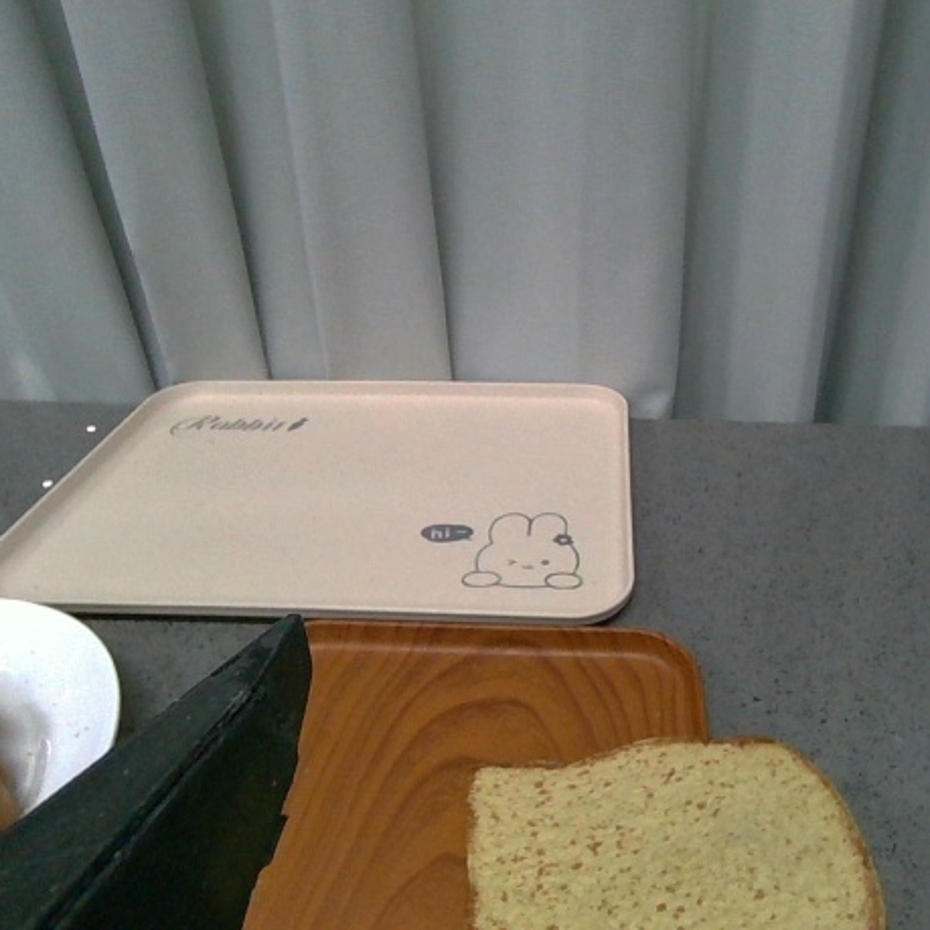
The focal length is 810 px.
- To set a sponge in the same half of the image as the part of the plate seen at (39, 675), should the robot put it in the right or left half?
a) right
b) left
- b
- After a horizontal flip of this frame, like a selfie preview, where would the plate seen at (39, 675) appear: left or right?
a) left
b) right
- b
